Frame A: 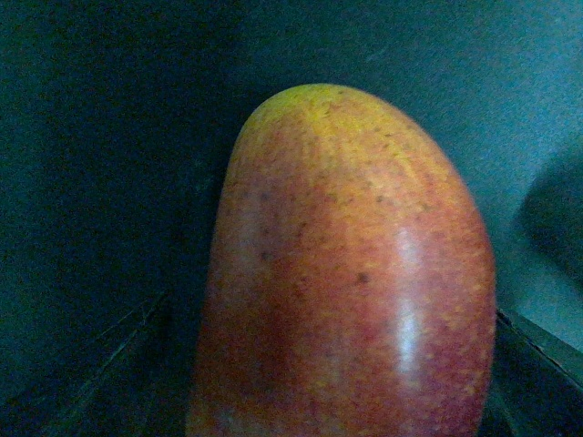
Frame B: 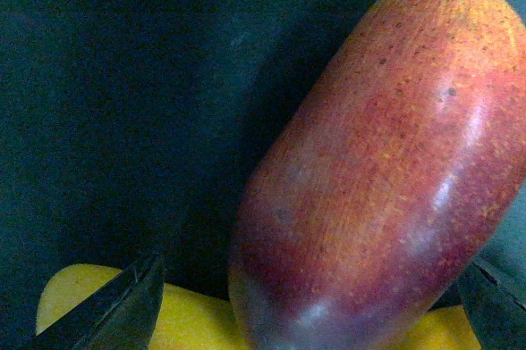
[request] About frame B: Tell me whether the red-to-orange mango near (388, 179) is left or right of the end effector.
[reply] Right
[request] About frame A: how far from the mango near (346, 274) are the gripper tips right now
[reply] Approximately 4.4 cm
